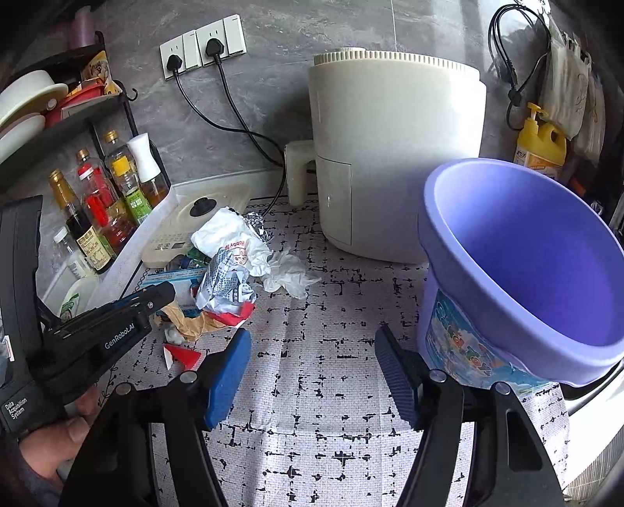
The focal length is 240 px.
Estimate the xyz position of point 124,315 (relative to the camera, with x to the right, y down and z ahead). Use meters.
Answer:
(-0.100, 0.025, 0.097)

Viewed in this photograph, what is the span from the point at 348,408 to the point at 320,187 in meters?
0.251

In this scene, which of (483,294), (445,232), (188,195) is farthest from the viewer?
(188,195)

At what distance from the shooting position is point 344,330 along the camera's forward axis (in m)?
0.250

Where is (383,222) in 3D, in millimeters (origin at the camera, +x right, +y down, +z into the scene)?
(81, -51, 261)

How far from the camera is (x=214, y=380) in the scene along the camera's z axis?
7.2 centimetres

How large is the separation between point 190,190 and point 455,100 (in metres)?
0.534

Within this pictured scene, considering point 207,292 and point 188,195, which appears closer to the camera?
point 207,292

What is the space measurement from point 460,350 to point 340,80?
0.235 meters

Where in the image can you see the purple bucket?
(519, 273)

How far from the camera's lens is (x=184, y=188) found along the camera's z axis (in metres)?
0.484

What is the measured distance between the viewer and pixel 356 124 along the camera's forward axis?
0.194 meters

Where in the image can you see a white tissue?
(289, 273)

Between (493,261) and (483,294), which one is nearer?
(483,294)

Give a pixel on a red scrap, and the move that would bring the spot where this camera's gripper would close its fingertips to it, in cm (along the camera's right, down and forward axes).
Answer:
(181,357), offset (-15.1, 6.8, 10.6)

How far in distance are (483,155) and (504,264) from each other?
326 mm

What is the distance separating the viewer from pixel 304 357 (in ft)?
0.761

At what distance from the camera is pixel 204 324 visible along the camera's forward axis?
0.727ft

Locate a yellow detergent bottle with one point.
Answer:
(540, 144)

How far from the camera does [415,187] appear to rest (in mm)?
218

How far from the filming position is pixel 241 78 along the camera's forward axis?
0.320 metres
